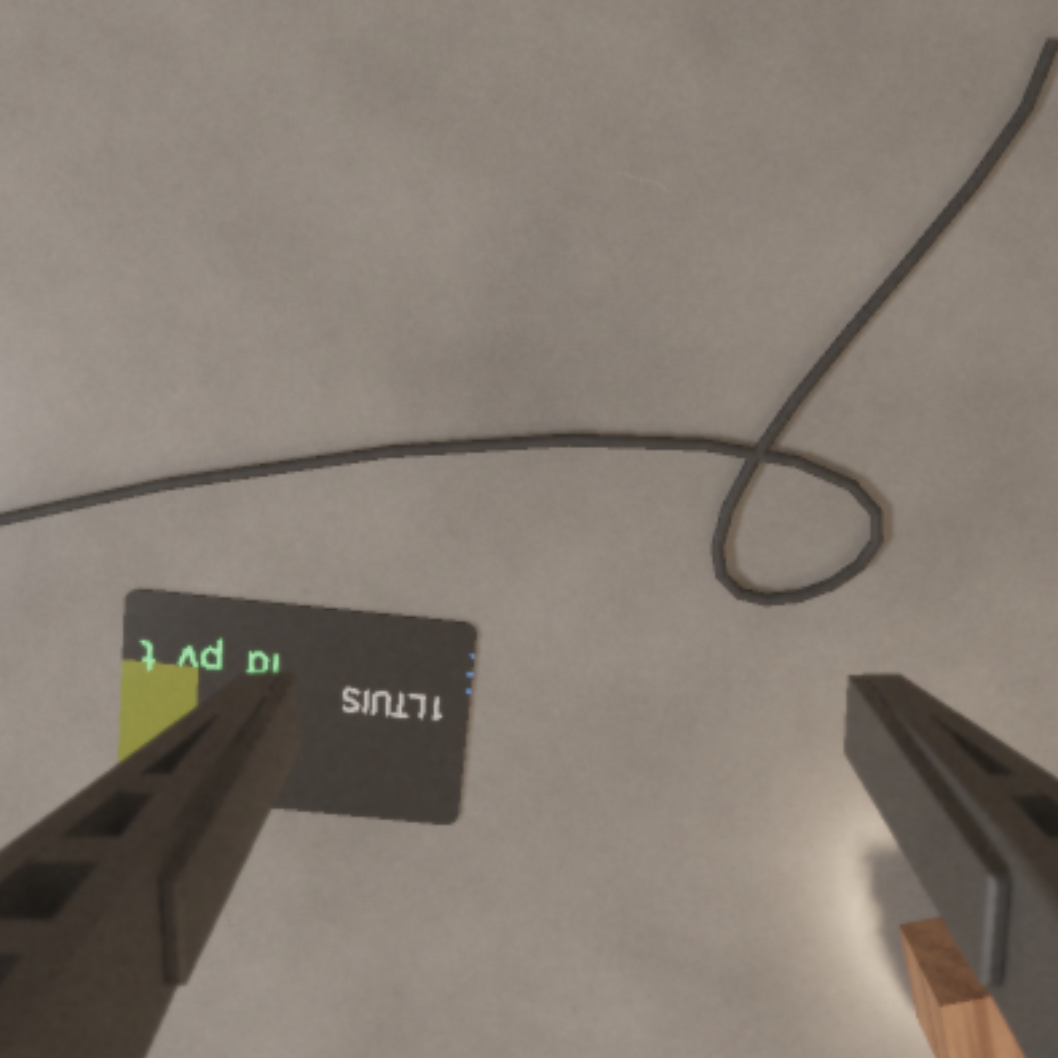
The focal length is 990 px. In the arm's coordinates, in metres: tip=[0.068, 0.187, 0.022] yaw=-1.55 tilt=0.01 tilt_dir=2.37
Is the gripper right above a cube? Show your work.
Cube: at (962, 1021)
Where the gripper would land: (563, 478)
Offset right in the picture ~ 0.093 m
Offset up in the picture ~ -0.121 m
Picture right, in the arm's axes = (cos(yaw), sin(yaw)) = (cos(-1.55), sin(-1.55)) = (0.021, -1.000)
Picture up, in the arm's axes = (-sin(yaw), cos(yaw)) = (1.000, 0.021)
Move = offset right * picture right + offset up * picture up = 0.093 * (0.021, -1.000) + (-0.121) * (1.000, 0.021) = (-0.119, -0.096) m
Goal = tip + move = (0.068, 0.187) + (-0.119, -0.096) = (-0.051, 0.091) m
Length of the move = sqrt((-0.119)**2 + (-0.096)**2) = 0.153 m
Lined up (within 0.02 m)? 0.153 >= 0.02, so no
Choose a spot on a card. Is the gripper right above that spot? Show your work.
Card: at (352, 695)
Where the gripper would land: (563, 478)
Offset right in the picture ~ -0.051 m
Offset up in the picture ~ -0.055 m
Picture right, in the arm's axes = (cos(yaw), sin(yaw)) = (cos(-1.55), sin(-1.55)) = (0.021, -1.000)
Picture up, in the arm's axes = (-sin(yaw), cos(yaw)) = (1.000, 0.021)
Move = offset right * picture right + offset up * picture up = -0.051 * (0.021, -1.000) + (-0.055) * (1.000, 0.021) = (-0.056, 0.050) m
Goal = tip + move = (0.068, 0.187) + (-0.056, 0.050) = (0.012, 0.237) m
Length of the move = sqrt((-0.056)**2 + 0.050**2) = 0.075 m
Lined up (within 0.02 m)? 0.075 >= 0.02, so no
